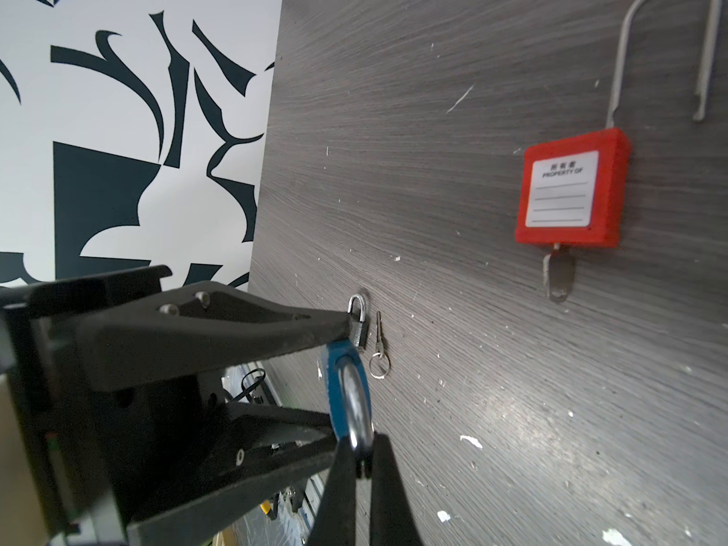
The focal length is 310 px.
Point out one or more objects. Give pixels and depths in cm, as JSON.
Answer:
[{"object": "loose key", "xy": [378, 340], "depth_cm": 27.1}]

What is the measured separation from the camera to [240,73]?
1.841 feet

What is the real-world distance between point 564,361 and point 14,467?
8.43 inches

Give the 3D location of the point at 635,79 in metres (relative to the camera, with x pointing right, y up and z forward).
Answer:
(0.121, 0.081, 0.138)

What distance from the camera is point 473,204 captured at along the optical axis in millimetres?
203

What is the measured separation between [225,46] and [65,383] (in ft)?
2.041

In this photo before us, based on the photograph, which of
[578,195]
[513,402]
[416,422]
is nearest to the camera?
[578,195]

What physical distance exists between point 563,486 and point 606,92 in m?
0.182

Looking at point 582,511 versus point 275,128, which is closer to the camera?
point 582,511

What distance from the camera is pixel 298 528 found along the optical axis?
1.236ft

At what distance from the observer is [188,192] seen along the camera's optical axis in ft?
1.878

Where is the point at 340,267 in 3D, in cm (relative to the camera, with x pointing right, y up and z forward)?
(-2.6, 0.5, 33.3)

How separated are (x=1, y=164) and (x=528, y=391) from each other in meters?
0.697

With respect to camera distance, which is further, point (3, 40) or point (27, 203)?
point (27, 203)

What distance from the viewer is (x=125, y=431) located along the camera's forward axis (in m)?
0.100

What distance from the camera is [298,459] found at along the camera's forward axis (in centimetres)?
10.7

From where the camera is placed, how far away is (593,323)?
147 millimetres

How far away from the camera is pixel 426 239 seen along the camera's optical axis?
0.236 meters
